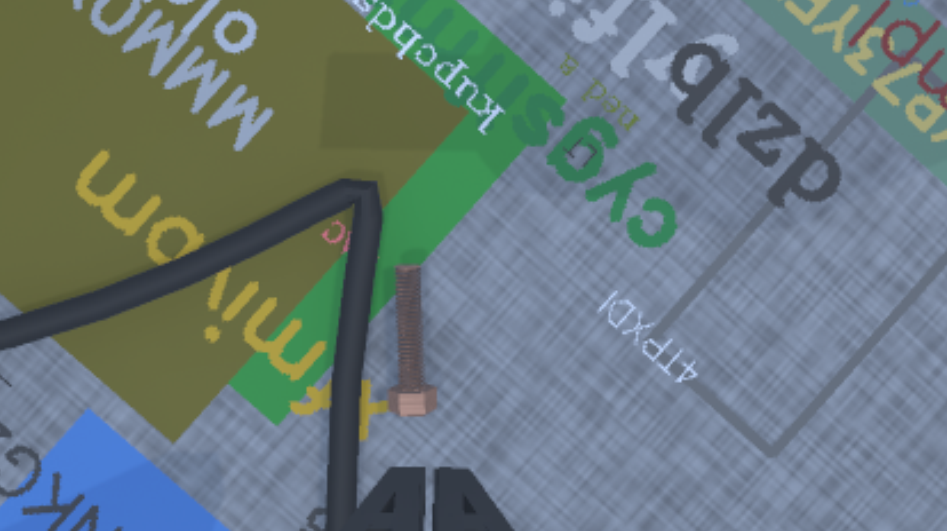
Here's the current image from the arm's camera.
- What's the spacing between the jaw tips and the bolt, in cm? Format: JSON
- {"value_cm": 8.4}
- Fingertips to the spot at (x=321, y=369), what's the distance, in cm? Format: JSON
- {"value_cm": 9.4}
